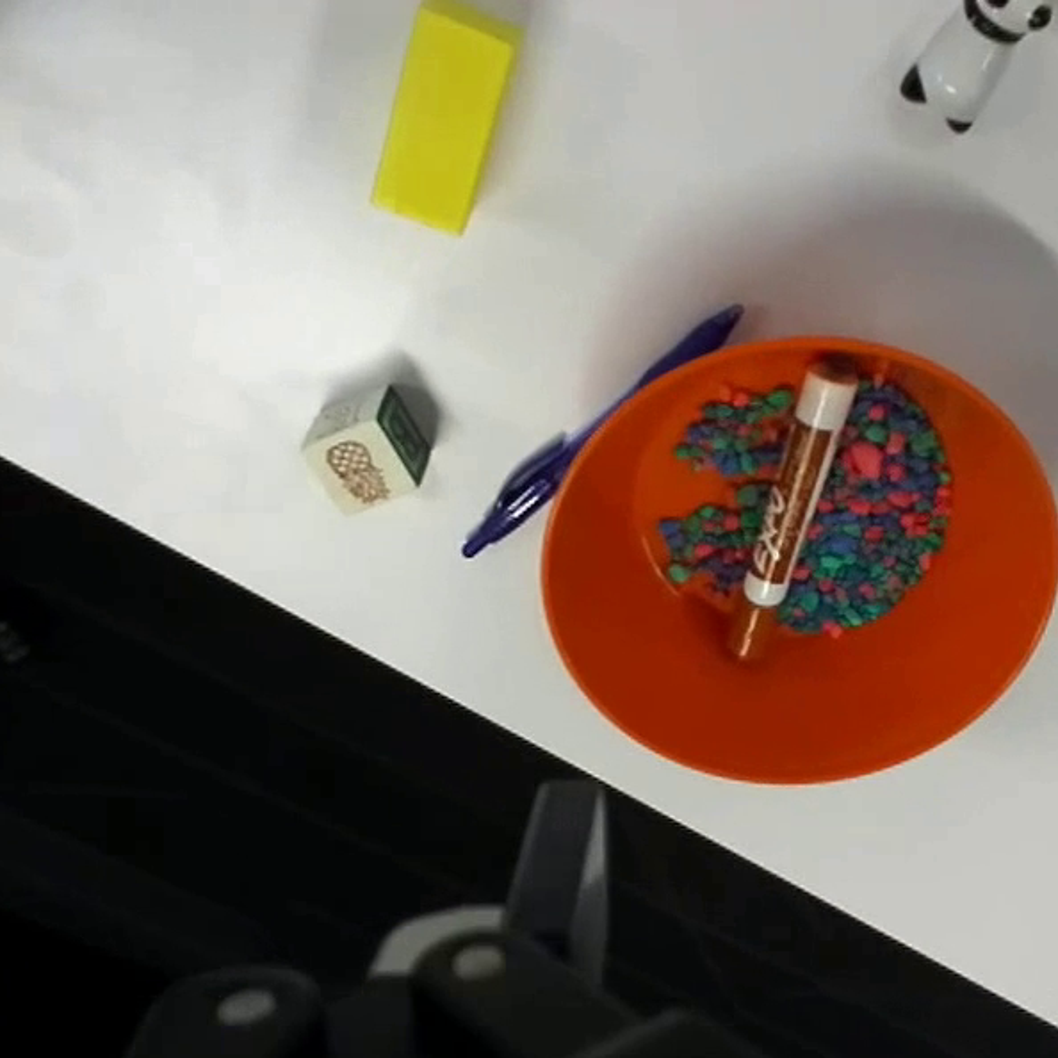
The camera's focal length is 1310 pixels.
Query: Would the orange bowl at (795, 724) be cut away before the middle if you cropped the photo bit by bit from its left side?
Result: no
Query: A hand reaching in from which edge of the photo is less likely to knock the orange bowl at (795, 724), right or left?
Result: left
